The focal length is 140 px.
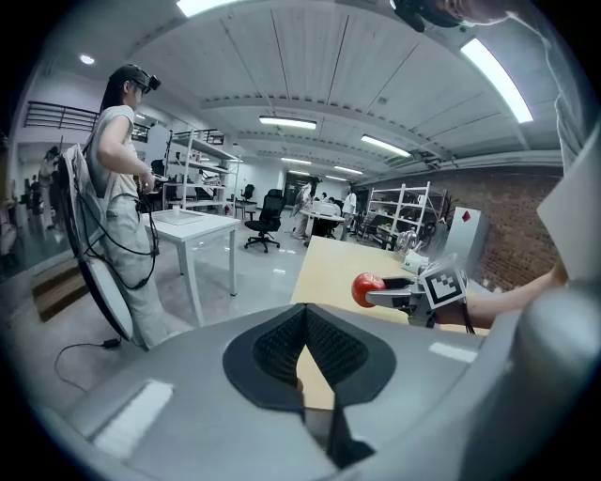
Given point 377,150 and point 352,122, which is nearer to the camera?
point 352,122

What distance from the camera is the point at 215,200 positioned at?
3756 millimetres

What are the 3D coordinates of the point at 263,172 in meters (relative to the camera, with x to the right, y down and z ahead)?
(-1.522, -2.516, 5.164)

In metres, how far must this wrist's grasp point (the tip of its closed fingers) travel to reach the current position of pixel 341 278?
0.46

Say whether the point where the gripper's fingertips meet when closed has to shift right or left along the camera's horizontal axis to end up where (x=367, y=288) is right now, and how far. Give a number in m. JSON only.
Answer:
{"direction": "right", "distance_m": 0.130}

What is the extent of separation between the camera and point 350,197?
12.197 feet

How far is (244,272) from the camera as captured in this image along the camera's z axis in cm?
172.4

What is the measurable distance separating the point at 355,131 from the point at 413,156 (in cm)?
160.5

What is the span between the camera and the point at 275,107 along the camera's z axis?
2068 mm

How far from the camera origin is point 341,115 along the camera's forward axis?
6.778 feet

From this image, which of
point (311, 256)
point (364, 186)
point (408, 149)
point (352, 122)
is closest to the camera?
point (311, 256)

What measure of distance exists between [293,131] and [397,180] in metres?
3.93

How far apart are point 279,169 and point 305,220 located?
291.6cm

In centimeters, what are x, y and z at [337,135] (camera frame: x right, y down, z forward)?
(93.5, -268.8, 325.3)

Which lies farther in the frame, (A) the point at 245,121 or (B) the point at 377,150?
(B) the point at 377,150

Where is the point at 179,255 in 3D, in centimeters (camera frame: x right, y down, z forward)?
(-135.4, 20.4, 127.6)

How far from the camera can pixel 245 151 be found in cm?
498.1

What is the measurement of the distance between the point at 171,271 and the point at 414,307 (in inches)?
84.07

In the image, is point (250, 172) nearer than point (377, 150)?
No

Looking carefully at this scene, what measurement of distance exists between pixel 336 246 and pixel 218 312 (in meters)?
1.15

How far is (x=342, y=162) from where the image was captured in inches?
195.57

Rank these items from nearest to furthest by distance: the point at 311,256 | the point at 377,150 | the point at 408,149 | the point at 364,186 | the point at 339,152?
the point at 311,256 → the point at 408,149 → the point at 377,150 → the point at 339,152 → the point at 364,186

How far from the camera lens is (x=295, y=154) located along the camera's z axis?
16.289ft

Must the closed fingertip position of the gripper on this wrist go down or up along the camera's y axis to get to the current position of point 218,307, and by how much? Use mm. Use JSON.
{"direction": "down", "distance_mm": 593}

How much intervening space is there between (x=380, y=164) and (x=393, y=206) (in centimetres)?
160.1

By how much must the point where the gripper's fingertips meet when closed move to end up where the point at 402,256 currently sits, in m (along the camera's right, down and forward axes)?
(0.649, 0.074, 0.707)

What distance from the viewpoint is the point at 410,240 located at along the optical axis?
2.631 ft
